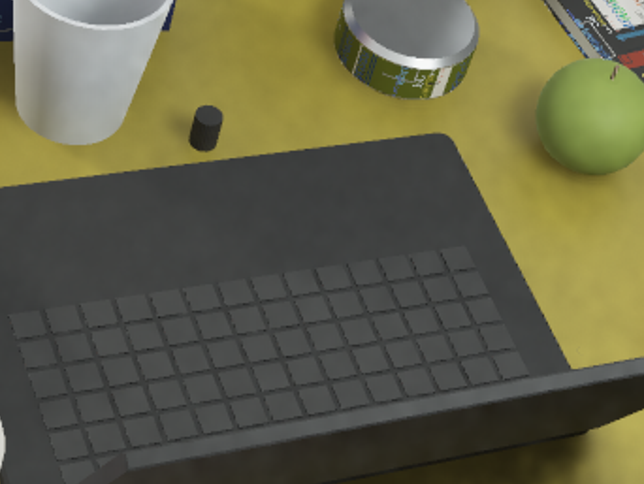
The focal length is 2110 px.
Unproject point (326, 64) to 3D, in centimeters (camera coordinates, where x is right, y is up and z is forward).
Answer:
(0.3, 10.7, 127.8)

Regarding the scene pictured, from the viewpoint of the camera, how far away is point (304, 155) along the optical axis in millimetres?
1208

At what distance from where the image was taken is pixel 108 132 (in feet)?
3.922

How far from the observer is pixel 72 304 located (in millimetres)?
1102

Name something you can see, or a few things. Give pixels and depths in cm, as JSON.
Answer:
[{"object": "laptop", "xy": [264, 332], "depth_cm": 111.7}]

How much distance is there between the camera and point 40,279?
3.634ft

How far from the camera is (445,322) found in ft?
3.762

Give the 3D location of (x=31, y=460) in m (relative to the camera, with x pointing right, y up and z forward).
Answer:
(-0.141, -0.106, 1.034)

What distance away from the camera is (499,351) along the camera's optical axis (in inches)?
45.01

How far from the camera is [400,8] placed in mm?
1273

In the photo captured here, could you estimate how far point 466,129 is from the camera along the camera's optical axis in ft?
4.160
